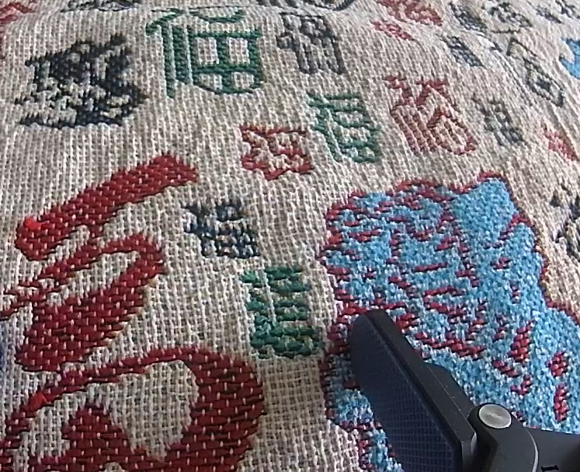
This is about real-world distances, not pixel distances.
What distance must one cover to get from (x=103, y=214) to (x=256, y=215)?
0.144 ft

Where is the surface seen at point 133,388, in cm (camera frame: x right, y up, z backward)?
(-3.5, -3.7, -10.6)

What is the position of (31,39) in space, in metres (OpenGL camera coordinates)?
(-0.102, 0.080, -0.161)

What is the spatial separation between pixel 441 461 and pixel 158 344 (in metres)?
0.07

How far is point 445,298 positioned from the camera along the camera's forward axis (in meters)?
0.14

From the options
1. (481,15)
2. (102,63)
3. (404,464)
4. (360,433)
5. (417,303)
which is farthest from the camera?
(481,15)

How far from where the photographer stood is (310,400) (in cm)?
11.4

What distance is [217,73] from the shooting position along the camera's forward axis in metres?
0.17

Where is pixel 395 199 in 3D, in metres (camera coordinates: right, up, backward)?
(0.034, 0.011, -0.152)

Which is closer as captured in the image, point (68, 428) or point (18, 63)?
point (68, 428)

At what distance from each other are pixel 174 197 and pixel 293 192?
3.5 cm

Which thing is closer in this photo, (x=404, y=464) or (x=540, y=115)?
(x=404, y=464)

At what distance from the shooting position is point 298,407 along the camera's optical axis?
0.11m

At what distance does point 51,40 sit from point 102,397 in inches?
5.34

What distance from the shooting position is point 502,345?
0.13m

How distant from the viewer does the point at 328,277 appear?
0.432ft

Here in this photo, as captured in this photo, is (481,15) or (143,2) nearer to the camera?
(143,2)

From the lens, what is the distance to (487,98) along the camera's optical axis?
0.19 m

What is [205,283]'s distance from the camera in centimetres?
12.4

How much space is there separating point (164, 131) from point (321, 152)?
5.2 cm

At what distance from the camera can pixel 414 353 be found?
9.7 cm

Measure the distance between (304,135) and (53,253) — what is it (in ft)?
0.29

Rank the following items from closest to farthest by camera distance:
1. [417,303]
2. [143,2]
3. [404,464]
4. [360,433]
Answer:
[404,464] < [360,433] < [417,303] < [143,2]
